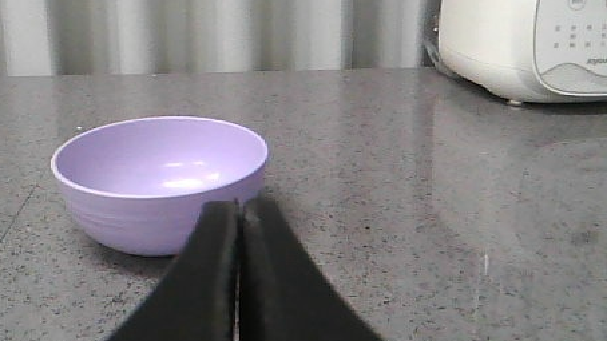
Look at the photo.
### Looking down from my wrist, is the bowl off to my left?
Yes.

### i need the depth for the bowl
Close to 0.458 meters.

